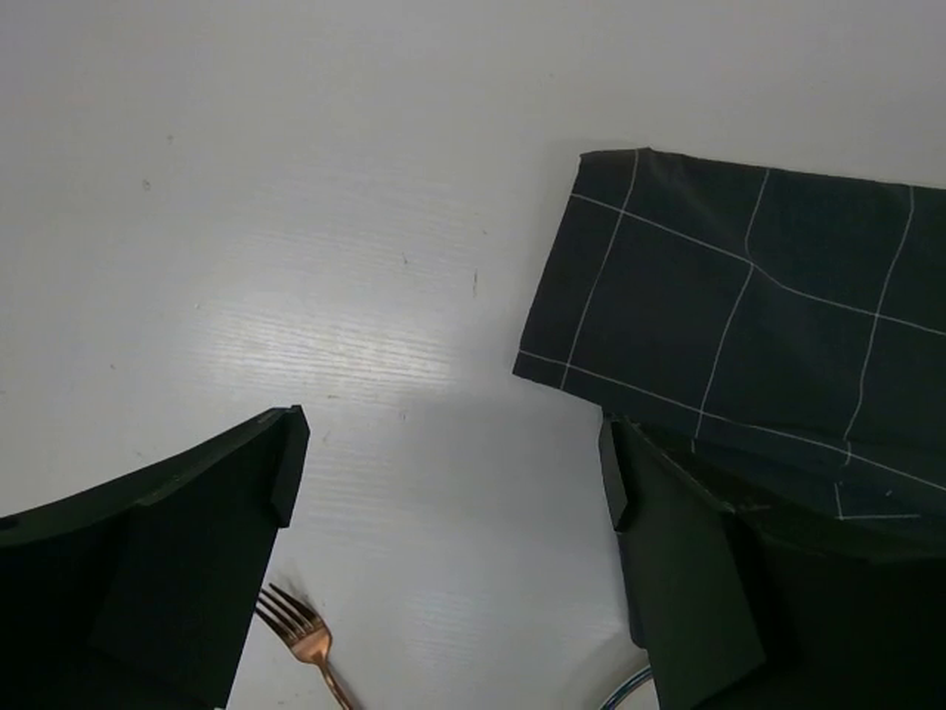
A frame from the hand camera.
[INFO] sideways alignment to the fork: Left: 4.2 inches.
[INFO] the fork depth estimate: 14.0 inches.
